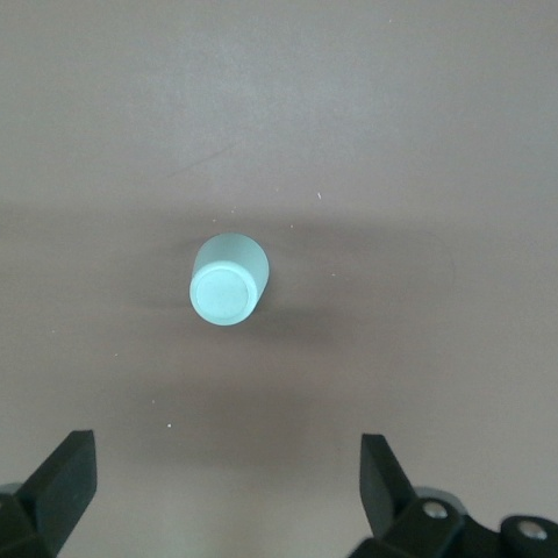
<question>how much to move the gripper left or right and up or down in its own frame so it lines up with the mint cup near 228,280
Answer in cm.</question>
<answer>left: 1.5 cm, up: 3.6 cm</answer>
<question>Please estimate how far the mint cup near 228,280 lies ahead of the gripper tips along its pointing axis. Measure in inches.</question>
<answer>about 8.3 in</answer>
